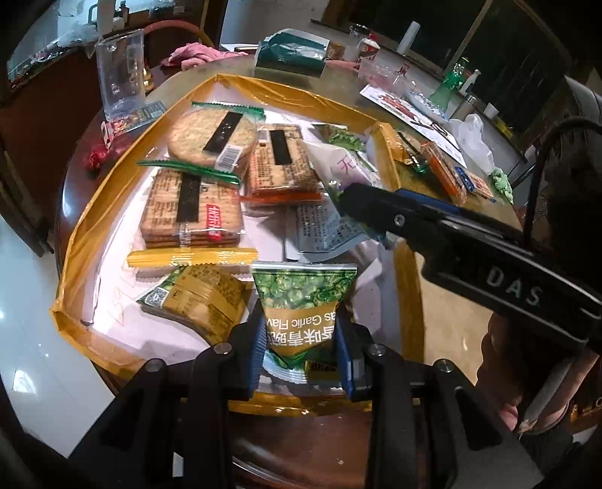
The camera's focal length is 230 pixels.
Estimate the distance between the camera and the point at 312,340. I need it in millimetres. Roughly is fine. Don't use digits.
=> one hundred four millimetres
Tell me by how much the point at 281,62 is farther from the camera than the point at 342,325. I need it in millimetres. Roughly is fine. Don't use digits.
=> two hundred fifty-one millimetres
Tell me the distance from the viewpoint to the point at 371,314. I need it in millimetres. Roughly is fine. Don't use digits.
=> one hundred sixty-six millimetres
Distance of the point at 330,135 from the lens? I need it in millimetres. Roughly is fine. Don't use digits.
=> two hundred thirty-three millimetres
